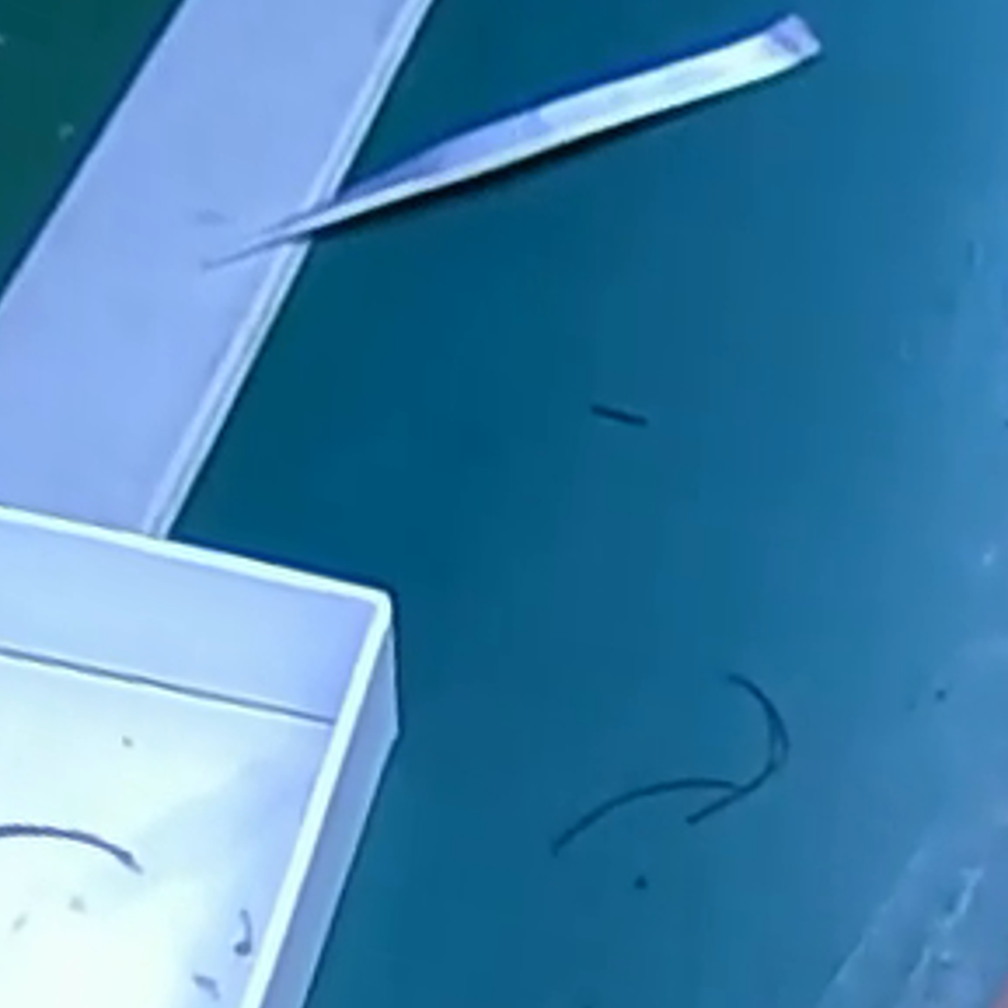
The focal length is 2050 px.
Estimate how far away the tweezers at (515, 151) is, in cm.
33.0
